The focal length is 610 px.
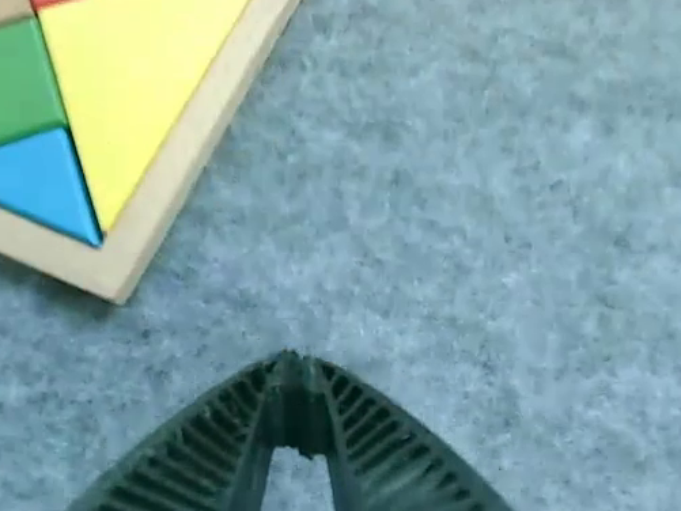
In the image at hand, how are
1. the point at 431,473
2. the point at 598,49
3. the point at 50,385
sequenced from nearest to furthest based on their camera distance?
the point at 431,473, the point at 50,385, the point at 598,49

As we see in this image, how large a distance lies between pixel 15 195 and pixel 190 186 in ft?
0.135

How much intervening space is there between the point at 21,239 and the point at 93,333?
0.092 ft

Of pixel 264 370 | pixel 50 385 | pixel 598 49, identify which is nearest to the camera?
pixel 264 370

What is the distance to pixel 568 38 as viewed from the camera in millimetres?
179

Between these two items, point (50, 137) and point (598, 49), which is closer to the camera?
point (50, 137)

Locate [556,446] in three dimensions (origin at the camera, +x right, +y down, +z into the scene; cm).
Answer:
(5.1, 4.5, 14.6)

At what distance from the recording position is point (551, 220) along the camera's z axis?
16.2 centimetres

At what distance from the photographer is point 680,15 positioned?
183 mm

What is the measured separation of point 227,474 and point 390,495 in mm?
24

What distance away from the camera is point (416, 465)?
0.305ft

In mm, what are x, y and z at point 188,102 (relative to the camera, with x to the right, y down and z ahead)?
(-39, -40, 159)

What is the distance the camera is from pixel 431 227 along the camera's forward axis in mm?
161

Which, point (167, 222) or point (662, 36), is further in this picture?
point (662, 36)

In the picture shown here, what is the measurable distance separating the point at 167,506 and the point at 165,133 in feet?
0.324

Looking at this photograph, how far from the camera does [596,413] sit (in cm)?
14.9

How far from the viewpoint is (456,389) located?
14.9cm

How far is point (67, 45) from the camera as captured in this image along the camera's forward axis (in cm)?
16.1

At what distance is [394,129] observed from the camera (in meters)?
0.169

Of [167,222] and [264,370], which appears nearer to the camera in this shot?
[264,370]

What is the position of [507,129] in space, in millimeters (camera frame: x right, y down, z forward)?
(46, -35, 170)

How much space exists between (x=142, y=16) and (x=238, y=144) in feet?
0.139

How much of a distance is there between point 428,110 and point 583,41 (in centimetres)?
5.2
